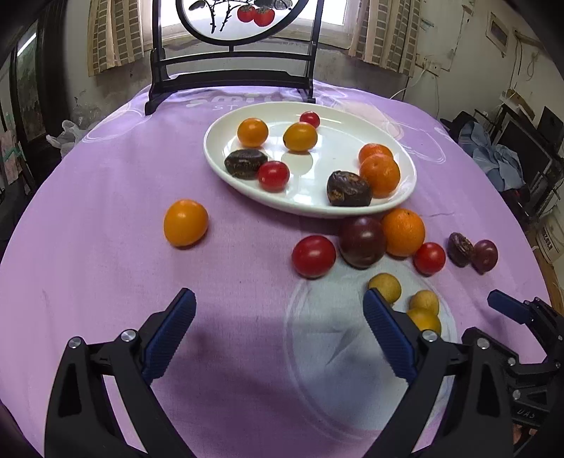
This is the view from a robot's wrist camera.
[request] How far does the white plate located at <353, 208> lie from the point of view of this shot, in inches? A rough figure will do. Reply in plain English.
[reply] Along the camera's viewing axis, the white plate located at <353, 208> is 6 in out.
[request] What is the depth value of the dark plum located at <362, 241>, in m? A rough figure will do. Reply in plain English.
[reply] The dark plum located at <362, 241> lies at roughly 0.15 m from the camera.
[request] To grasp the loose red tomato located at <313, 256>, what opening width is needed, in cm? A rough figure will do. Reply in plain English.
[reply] From the image, the width of the loose red tomato located at <313, 256> is estimated at 3 cm.
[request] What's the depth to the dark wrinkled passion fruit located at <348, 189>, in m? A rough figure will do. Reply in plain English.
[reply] The estimated depth of the dark wrinkled passion fruit located at <348, 189> from the camera is 0.18 m.
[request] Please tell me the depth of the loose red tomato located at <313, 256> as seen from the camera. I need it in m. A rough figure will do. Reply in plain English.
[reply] In camera coordinates, the loose red tomato located at <313, 256> has a depth of 0.15 m.
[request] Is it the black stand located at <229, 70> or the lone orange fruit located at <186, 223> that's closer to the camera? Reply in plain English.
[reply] The nearer to the camera, of the black stand located at <229, 70> and the lone orange fruit located at <186, 223>, is the lone orange fruit.
